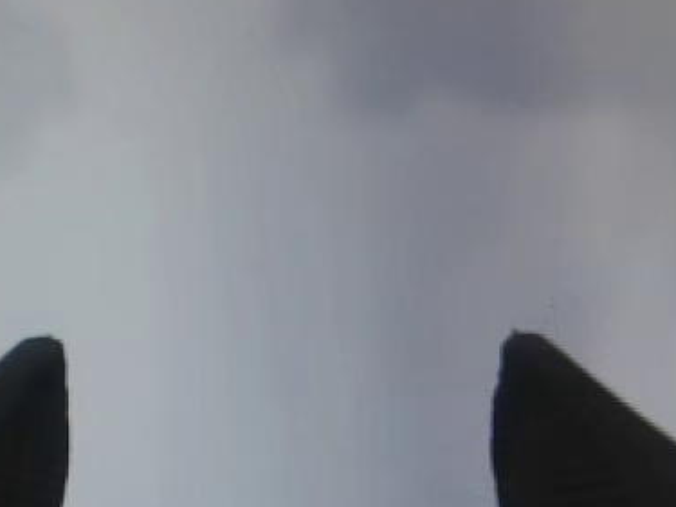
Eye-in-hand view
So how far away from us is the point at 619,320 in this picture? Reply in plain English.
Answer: Looking through the camera, the point at 619,320 is about 0.301 metres away.
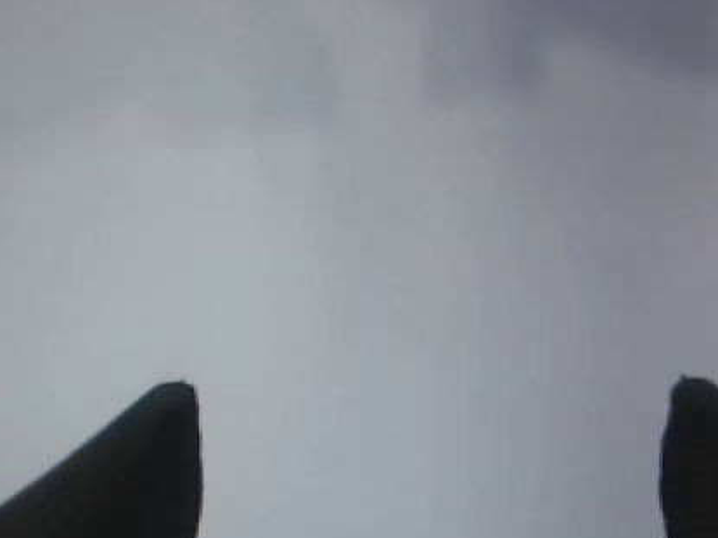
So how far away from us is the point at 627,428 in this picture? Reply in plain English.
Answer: Looking through the camera, the point at 627,428 is about 0.240 metres away.
